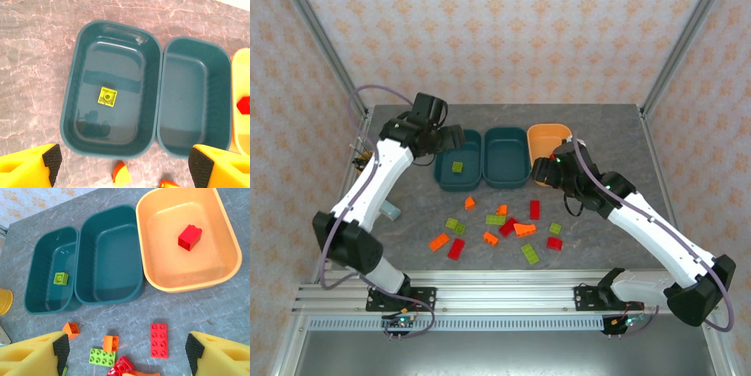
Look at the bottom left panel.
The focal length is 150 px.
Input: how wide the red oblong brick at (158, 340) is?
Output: 3 cm.
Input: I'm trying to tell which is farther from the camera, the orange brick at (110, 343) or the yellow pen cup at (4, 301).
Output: The yellow pen cup.
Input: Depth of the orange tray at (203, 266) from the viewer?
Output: 32 cm.
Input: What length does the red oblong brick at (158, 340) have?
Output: 6 cm.
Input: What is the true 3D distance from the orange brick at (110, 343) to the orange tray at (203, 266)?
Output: 25 cm.
